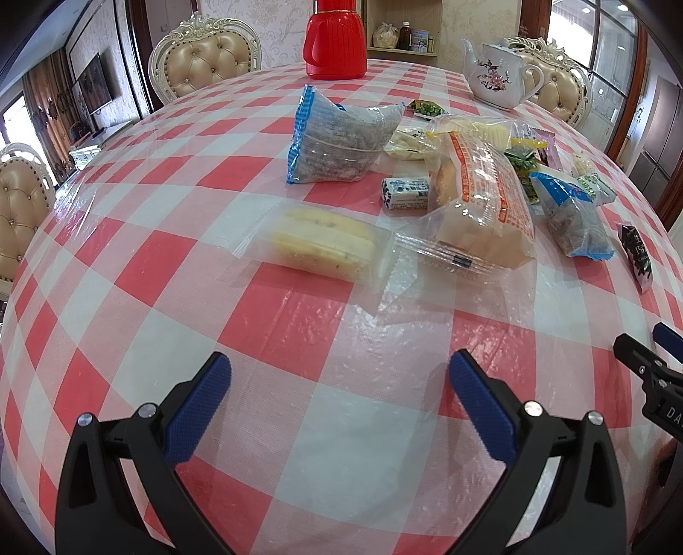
<question>Point to the long orange-print bread bag, then give the depth in cm. Answer 'N/A' if you can't see it.</question>
<answer>(485, 201), 10.3 cm</answer>
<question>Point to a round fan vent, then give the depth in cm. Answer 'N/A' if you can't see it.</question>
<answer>N/A</answer>
<question>Locate a blue-edged grey packet with one point. Answer 'N/A' if you can't see it.</question>
<answer>(337, 143)</answer>
<question>The spot at pixel (419, 367) is less than 7 cm from camera, true?</question>
<answer>No</answer>
